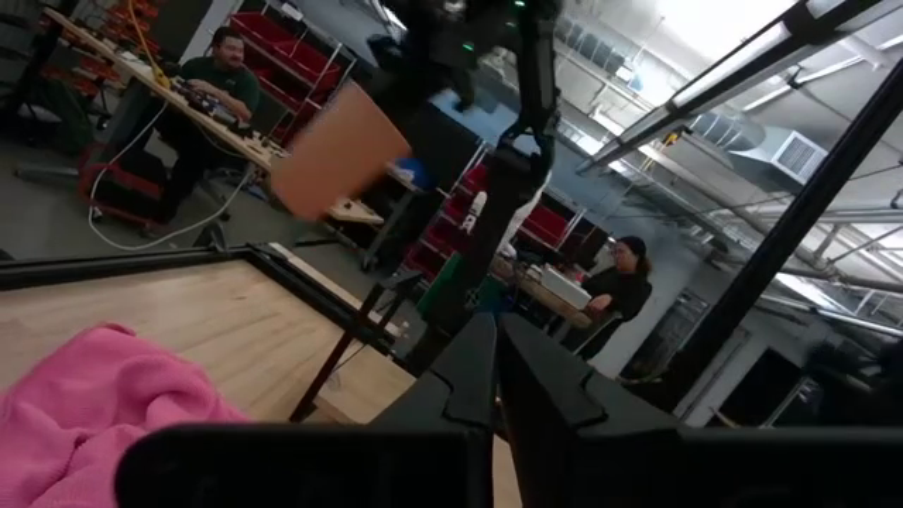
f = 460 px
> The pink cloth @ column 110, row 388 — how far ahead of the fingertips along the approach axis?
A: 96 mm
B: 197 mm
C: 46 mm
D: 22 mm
B
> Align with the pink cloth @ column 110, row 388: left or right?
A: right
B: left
B
